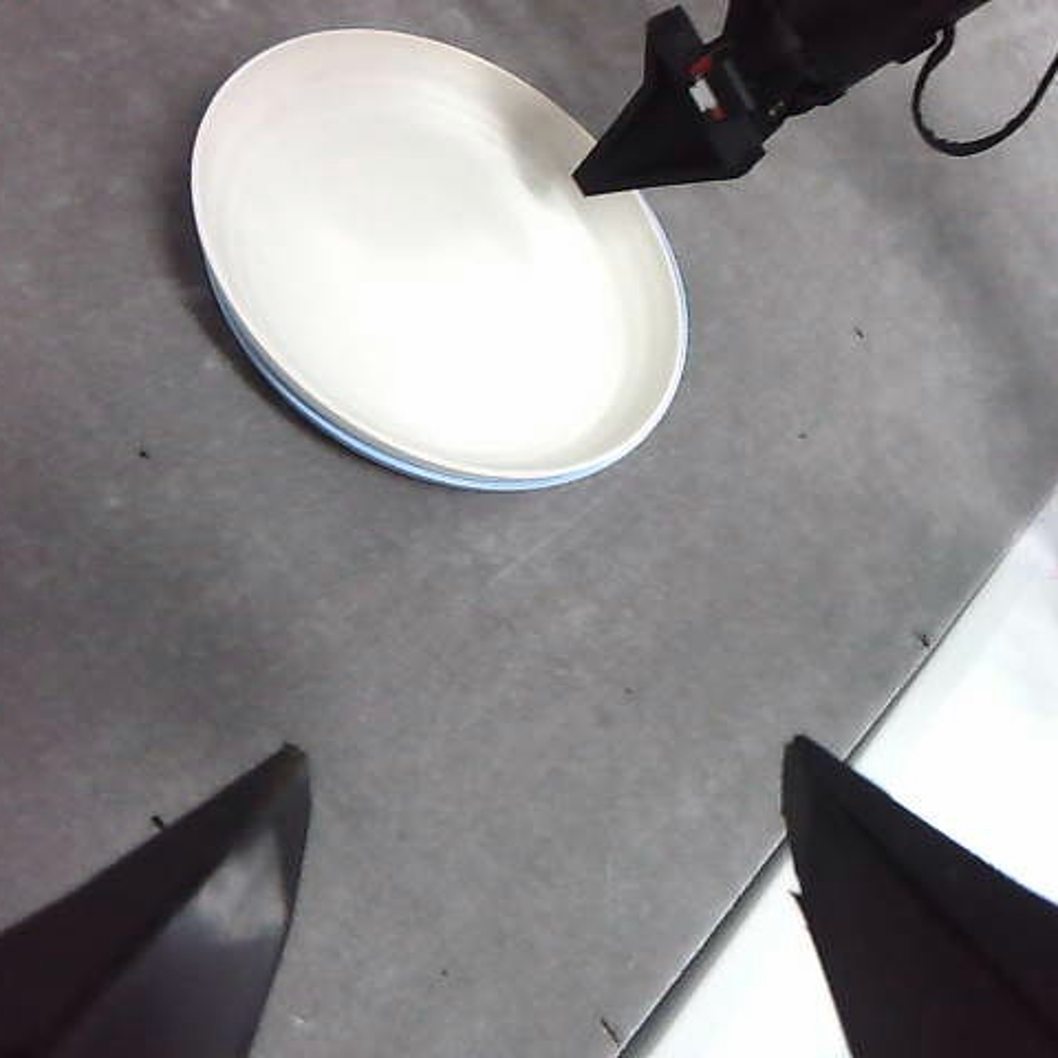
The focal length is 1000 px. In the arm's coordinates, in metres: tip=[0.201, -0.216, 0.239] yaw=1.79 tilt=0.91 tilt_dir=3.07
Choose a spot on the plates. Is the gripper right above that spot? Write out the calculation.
Plates: pixel (435, 252)
Going straight down, the gripper lands at: (309, 957)
Gap right in the picture: about 0.019 m
Gap up in the picture: about 0.271 m
Picture right, in the arm's axes = (cos(yaw), sin(yaw)) = (cos(1.79), sin(1.79)) = (-0.217, 0.976)
Picture up, in the arm's axes = (-sin(yaw), cos(yaw)) = (-0.976, -0.217)
Move = gap right * picture right + gap up * picture up = 0.019 * (-0.217, 0.976) + 0.271 * (-0.976, -0.217) = (-0.269, -0.040) m
Goal = tip + move = (0.201, -0.216) + (-0.269, -0.040) = (-0.068, -0.256) m
Length of the move = sqrt((-0.269)^2 + (-0.040)^2) = 0.272 m
Lined up (within 0.02 m)? 0.272 >= 0.02, so no
